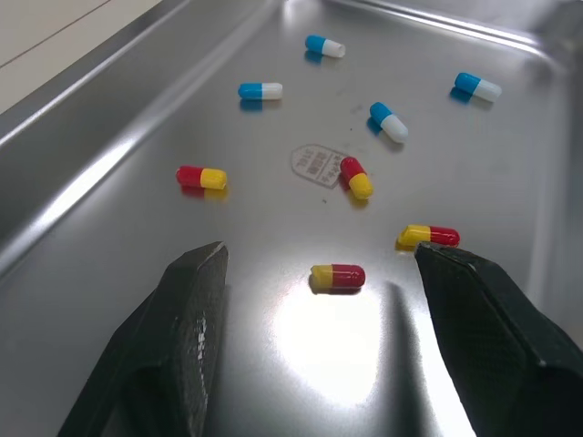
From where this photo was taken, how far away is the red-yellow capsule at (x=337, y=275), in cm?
11.2 centimetres
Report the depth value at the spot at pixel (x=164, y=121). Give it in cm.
15.7 centimetres
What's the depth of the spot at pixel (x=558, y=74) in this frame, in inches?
6.7 inches
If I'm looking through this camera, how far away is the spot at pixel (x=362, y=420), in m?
0.093 metres
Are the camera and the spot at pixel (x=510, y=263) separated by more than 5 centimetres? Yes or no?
yes
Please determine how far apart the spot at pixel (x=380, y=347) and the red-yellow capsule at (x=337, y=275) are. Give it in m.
0.024 metres
